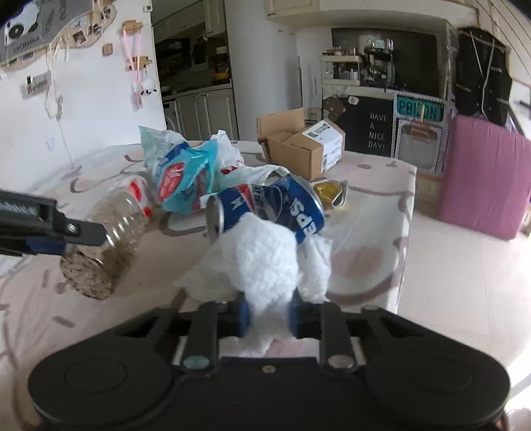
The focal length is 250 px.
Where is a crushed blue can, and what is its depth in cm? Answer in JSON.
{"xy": [288, 202], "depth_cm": 21.2}
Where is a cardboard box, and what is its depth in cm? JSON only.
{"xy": [308, 152], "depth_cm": 31.1}
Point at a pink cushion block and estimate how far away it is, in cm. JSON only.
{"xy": [469, 193], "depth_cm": 123.1}
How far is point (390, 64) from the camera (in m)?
1.39
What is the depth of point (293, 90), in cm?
207.2
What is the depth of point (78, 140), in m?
0.80
